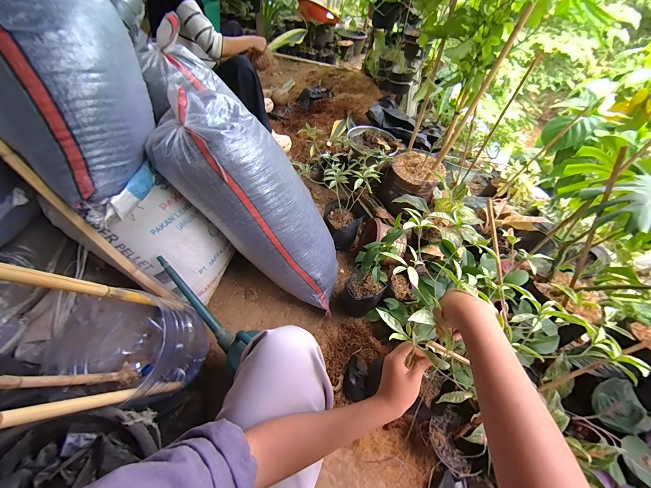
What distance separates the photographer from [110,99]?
0.571 m

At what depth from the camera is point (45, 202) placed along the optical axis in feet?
2.314

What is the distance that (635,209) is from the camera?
54.9 cm

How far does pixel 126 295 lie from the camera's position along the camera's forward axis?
1.842ft

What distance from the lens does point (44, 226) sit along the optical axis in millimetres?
754

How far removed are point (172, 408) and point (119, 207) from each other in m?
0.514

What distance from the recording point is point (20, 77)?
48.6 cm

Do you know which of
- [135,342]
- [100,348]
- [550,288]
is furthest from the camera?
[550,288]

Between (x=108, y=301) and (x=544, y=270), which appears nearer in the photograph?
(x=108, y=301)

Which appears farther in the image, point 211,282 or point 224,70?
point 224,70

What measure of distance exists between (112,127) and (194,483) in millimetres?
673

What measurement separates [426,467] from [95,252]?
3.233ft

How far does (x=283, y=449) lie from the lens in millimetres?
355

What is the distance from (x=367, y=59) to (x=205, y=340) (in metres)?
2.393

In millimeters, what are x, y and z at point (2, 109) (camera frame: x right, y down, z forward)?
(-594, -247, 509)

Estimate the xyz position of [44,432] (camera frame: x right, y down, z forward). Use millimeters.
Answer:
(-500, 335, 492)

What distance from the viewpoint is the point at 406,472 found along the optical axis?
0.705m

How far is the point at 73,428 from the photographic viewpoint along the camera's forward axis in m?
0.474

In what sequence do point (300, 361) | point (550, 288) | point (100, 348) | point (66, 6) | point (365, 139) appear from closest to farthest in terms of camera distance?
point (300, 361), point (66, 6), point (100, 348), point (550, 288), point (365, 139)

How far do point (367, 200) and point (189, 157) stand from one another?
82.0cm

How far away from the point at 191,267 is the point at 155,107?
0.476m

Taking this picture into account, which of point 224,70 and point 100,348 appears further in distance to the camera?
point 224,70

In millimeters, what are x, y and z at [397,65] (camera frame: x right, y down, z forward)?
(433, -1074, 1661)
